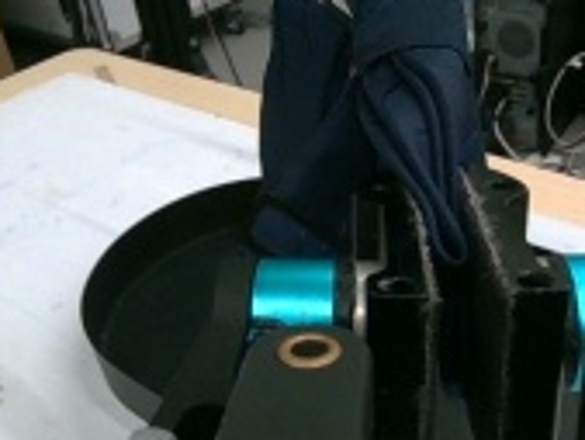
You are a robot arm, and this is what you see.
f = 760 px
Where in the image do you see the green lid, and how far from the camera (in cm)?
I can't answer that: there isn't a green lid in the photo.

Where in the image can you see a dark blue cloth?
(385, 50)

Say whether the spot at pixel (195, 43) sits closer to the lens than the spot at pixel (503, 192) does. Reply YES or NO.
NO

